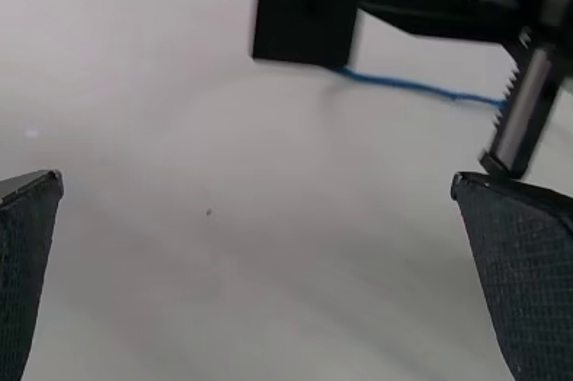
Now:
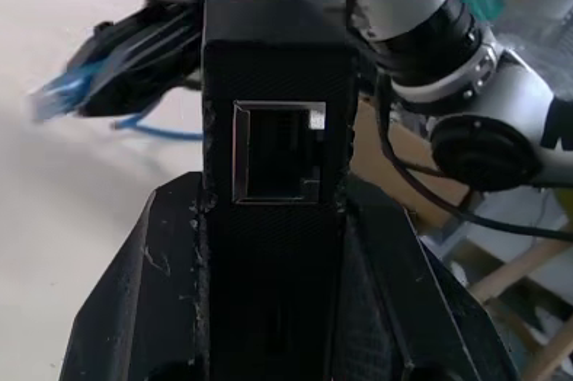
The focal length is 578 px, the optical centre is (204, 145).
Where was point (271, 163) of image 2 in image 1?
moved
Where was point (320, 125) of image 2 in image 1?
moved
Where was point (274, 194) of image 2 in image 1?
moved
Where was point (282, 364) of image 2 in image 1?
moved
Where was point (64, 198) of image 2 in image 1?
[307, 162]
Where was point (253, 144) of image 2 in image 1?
moved
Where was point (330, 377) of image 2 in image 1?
on the gripper
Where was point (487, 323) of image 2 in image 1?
on the gripper
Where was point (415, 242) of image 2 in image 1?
on the gripper
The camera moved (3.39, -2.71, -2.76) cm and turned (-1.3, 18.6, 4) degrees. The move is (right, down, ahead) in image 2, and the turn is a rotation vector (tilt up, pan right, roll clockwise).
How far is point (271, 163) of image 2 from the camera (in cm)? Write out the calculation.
In image 1: it moved, so can't triangulate
Estimated depth ~ 8.0 cm
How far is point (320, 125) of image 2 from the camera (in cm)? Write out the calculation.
In image 1: it moved, so can't triangulate
Estimated depth ~ 7.9 cm
